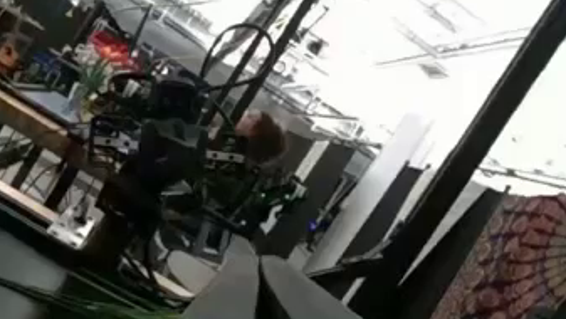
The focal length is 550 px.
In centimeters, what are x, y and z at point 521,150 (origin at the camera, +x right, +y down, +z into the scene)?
(199.0, -6.8, 488.9)

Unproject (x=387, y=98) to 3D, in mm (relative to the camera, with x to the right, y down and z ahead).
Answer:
(940, -558, 5239)

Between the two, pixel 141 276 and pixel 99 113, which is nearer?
pixel 99 113

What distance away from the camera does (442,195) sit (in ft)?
2.63

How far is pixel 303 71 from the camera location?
509.8 cm

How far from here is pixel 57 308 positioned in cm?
57.0

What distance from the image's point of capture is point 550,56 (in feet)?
2.65

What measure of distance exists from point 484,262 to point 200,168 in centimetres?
292.9

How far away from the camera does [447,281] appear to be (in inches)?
133.71

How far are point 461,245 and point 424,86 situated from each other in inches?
84.04

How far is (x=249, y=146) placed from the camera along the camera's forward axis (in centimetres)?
64.0

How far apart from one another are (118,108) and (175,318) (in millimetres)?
274

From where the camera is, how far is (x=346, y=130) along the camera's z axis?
5238 mm

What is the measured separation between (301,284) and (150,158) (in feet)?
1.64

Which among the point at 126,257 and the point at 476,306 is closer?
the point at 126,257

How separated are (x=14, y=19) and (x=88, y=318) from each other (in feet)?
17.80

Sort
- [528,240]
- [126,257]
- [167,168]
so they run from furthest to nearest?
[528,240] → [126,257] → [167,168]

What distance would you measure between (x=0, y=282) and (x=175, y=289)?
12.22 inches

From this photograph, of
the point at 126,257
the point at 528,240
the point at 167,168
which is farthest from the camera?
the point at 528,240

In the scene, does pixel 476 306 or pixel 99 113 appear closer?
pixel 99 113

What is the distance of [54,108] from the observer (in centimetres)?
195.0

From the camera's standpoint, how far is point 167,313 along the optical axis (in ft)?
2.29

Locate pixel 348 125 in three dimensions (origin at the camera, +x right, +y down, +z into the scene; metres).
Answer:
(0.590, -0.313, 5.228)
